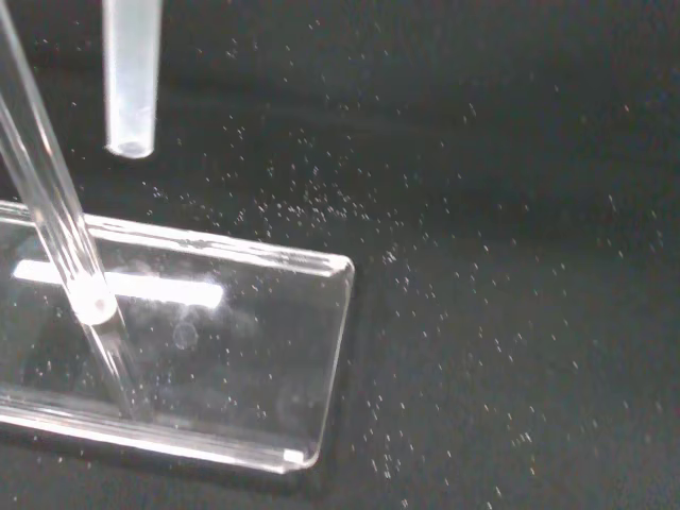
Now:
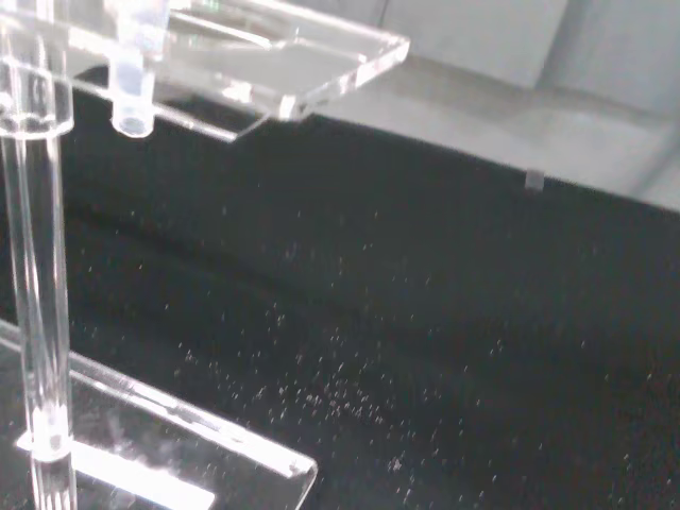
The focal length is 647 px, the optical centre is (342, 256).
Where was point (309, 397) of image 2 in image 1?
[324, 197]
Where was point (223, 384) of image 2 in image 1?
[236, 204]
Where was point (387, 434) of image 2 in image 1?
[408, 213]
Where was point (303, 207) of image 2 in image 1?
out of view
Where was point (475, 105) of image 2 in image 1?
out of view
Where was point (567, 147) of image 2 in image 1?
out of view
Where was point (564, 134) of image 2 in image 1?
out of view
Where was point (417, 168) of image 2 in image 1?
out of view
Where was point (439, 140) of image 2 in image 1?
out of view
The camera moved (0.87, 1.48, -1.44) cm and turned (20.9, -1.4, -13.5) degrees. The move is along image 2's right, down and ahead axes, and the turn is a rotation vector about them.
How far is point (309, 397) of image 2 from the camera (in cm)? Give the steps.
Same point in image 1: (324, 197)
Lens distortion: small
Corrected for the turn = (324, 197) rotated by (-20.9, 1.4, 13.5) degrees = (326, 435)
Parallax in y = 435 - 397 = 38 px
Pixels from centre = 435 - 256 = 179 px
Depth = (focal length * move down - pixels from centre * move ahead) / parallax = (647 * 1.48 - 179 * (-1.44)) / 38 = (957.56 - (-257.76)) / 38 = 1215.32 / 38 = 32.0 cm
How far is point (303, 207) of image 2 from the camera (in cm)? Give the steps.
Same point in image 1: out of view, so can't triangulate
Depth by eye ≈ 49.6 cm
